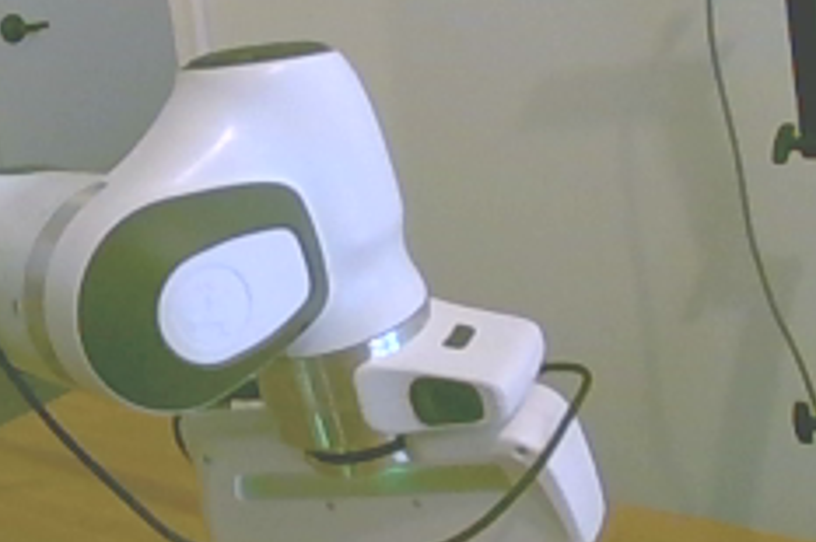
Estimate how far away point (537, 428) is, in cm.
59.9
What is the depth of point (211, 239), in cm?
53.5
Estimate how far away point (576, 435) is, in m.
0.62
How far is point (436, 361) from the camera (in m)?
0.60
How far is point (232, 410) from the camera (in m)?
0.69
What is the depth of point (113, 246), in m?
0.53
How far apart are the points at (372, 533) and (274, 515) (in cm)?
5.2
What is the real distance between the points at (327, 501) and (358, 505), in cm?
1.6
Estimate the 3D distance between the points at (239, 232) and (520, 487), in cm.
18.2
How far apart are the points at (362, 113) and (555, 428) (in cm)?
16.1
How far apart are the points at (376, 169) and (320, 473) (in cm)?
15.8
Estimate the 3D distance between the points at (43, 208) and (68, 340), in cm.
7.2
